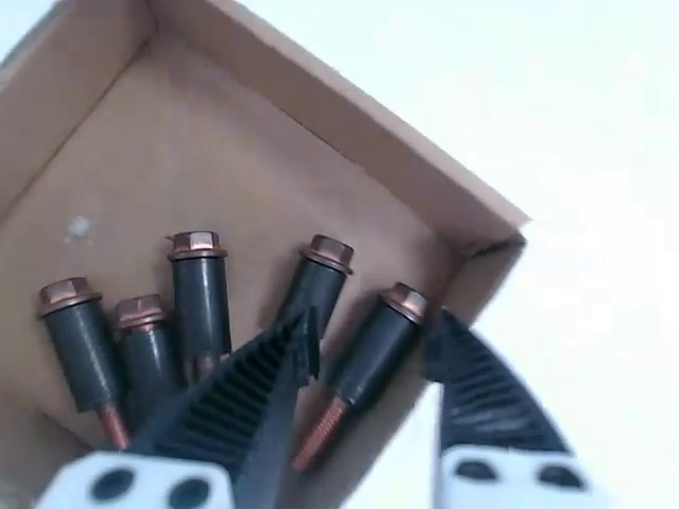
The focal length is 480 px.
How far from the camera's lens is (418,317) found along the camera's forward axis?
0.178m

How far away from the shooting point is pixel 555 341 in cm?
19.3

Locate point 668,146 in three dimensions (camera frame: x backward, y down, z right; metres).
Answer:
(-0.207, -0.043, 0.144)

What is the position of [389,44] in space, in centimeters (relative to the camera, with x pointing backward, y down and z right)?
(-20.4, -8.6, 2.4)

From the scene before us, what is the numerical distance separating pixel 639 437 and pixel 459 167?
13.4cm

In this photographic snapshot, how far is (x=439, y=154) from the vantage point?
0.155 m

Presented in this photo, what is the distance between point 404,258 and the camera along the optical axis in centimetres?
19.3

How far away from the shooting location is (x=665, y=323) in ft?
0.648

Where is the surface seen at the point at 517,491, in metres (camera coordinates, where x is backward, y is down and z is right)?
(-0.070, 0.036, 0.027)

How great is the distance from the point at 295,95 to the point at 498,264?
0.093m

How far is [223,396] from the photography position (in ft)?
0.307

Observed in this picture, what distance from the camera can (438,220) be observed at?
18.5 centimetres

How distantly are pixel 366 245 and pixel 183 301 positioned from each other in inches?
2.86

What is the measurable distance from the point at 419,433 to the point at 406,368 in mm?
35

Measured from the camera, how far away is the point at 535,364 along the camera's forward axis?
0.192 metres

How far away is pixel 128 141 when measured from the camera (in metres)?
0.190

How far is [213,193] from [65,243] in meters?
0.059

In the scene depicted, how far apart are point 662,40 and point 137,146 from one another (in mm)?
231
